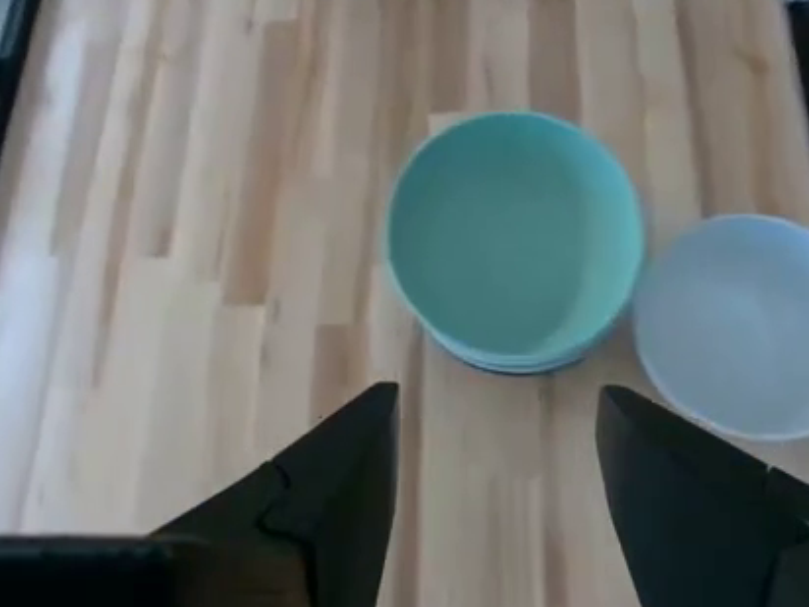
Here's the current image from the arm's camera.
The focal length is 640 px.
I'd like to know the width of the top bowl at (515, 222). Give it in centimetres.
about 14.2cm
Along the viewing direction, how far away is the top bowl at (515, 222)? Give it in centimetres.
about 37.7cm
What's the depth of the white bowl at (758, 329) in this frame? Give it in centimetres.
about 45.7cm
